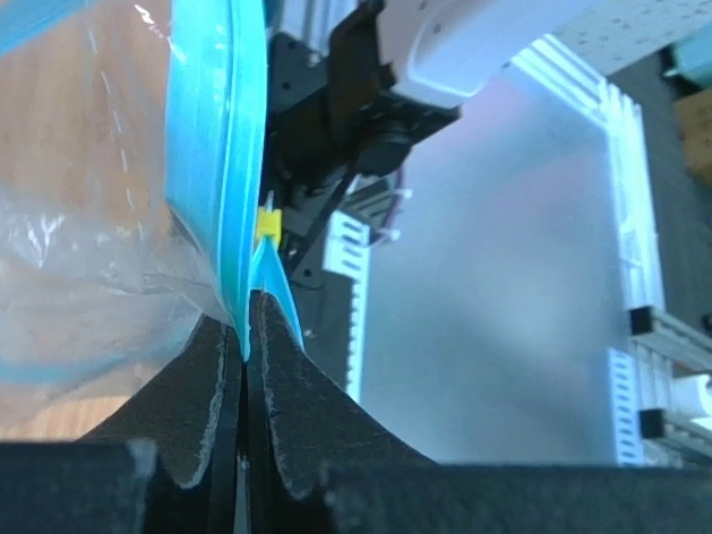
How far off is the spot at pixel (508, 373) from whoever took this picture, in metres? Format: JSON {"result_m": 0.666}
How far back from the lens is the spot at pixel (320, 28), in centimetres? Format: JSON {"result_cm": 60.8}
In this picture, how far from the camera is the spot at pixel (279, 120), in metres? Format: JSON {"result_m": 0.514}
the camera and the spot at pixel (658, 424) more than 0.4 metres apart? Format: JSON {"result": true}
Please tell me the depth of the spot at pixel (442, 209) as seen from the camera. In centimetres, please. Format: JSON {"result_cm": 66.0}
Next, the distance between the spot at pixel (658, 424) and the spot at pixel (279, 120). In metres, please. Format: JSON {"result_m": 0.510}
